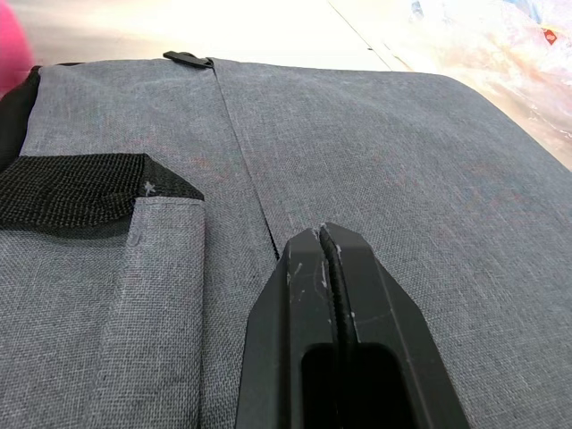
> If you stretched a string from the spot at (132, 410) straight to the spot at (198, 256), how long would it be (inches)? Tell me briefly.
1.5 in or so.
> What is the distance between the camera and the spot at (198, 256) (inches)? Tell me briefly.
Around 3.7 in.
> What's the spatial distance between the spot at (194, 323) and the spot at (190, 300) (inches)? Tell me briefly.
Approximately 0.2 in.
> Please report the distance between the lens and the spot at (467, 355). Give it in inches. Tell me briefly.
About 3.5 in from the camera.
